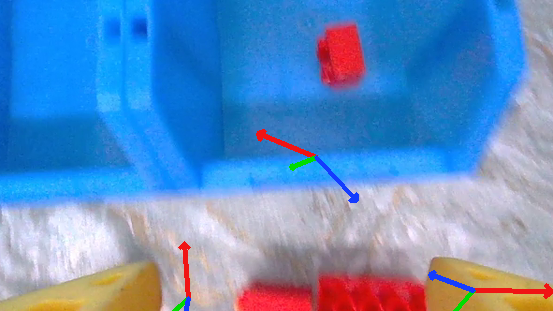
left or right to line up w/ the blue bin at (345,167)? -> Confirmed: right.
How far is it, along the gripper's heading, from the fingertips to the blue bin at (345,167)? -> 94 millimetres from the fingertips.
